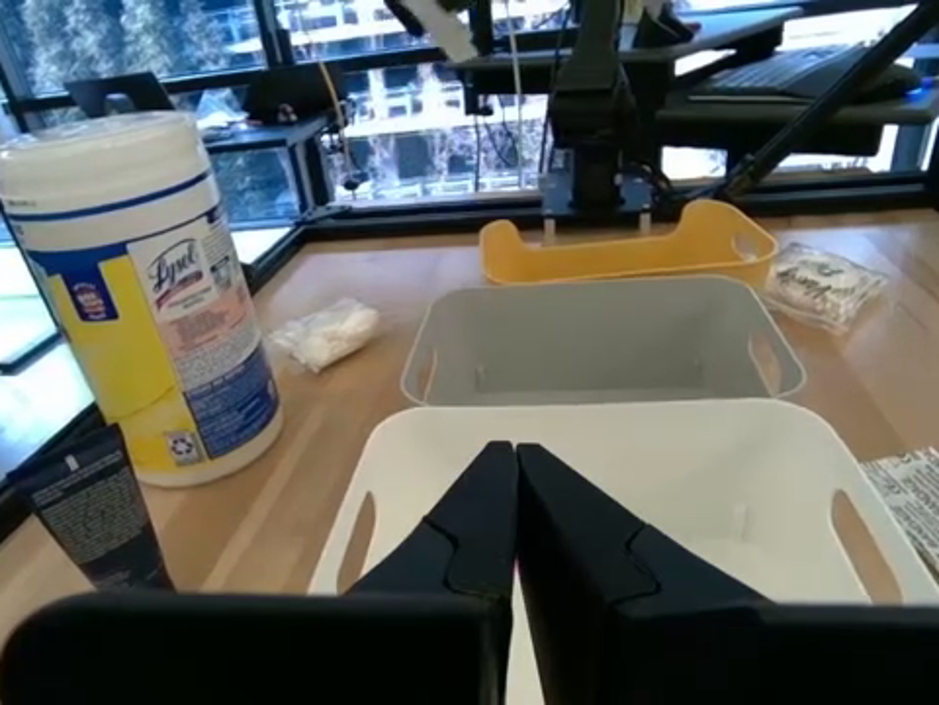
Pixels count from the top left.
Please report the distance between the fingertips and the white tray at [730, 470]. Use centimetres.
21.7
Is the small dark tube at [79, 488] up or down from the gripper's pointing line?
down
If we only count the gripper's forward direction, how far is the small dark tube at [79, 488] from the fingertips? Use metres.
0.143
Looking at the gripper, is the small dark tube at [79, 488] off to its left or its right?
left
